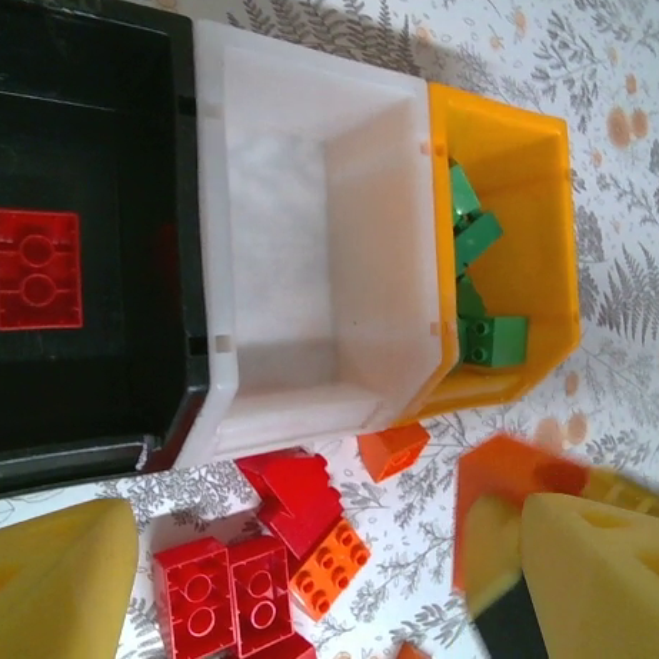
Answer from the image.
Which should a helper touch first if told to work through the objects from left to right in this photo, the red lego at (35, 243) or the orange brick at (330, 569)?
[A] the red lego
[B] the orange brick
A

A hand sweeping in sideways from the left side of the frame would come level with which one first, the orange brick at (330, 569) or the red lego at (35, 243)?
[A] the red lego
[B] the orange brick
A

